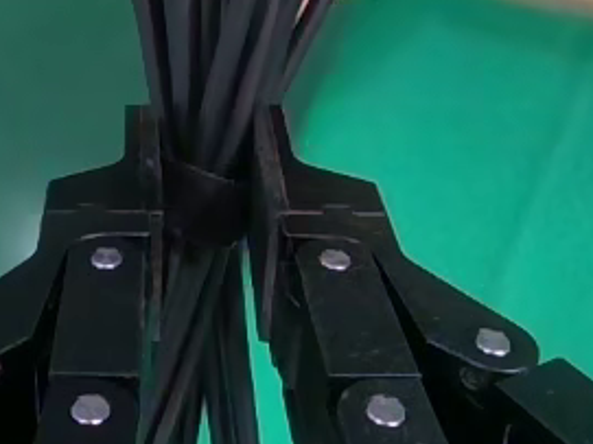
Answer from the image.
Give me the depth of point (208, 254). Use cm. 15.8 cm
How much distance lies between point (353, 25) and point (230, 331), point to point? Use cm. 30.0 cm
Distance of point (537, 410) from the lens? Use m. 0.105 m
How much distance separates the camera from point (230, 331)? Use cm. 16.4 cm
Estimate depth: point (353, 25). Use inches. 17.3 in
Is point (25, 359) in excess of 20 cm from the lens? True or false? False
